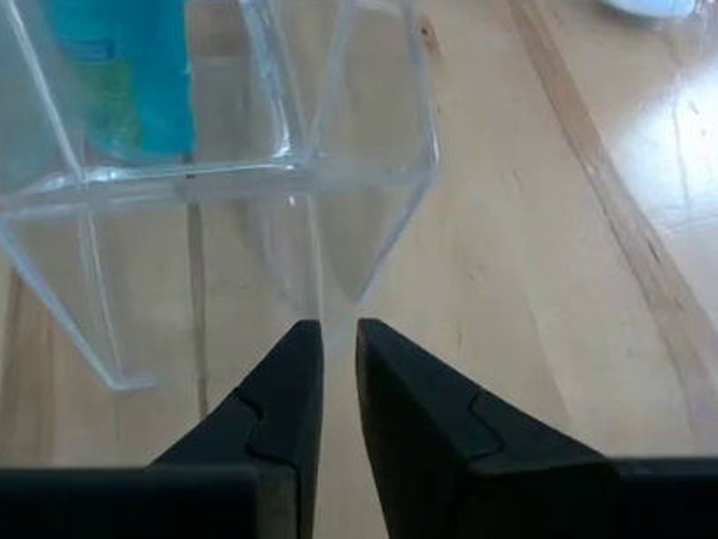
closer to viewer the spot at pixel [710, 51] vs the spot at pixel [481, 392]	spot at pixel [481, 392]
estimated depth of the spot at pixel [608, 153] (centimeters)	19.0
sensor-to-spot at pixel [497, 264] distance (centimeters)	16.2
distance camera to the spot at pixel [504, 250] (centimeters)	16.5
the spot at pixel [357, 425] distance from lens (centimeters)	13.4
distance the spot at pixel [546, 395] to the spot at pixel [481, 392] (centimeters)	7.8
